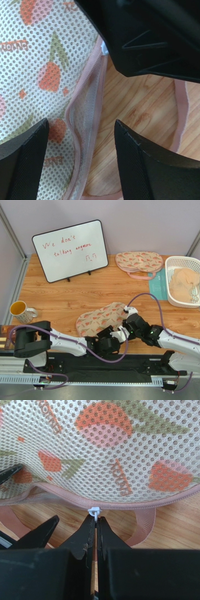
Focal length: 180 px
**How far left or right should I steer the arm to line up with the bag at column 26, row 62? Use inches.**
Left by 1.6 inches

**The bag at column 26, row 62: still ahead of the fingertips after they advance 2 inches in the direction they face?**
Nope

